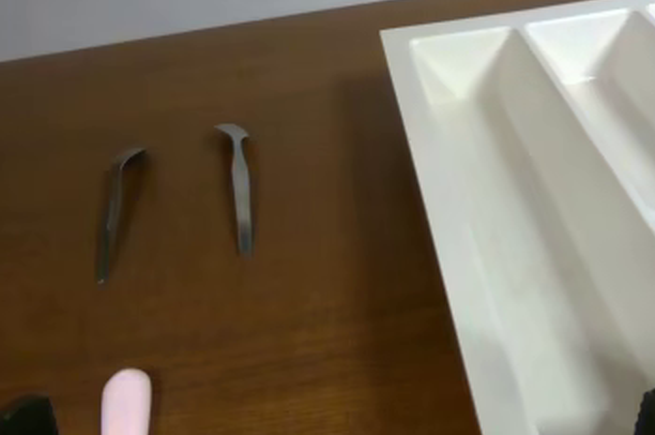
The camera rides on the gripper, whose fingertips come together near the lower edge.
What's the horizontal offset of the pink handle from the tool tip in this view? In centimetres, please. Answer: left 10.1
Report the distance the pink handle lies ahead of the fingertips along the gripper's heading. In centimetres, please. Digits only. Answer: 13.8
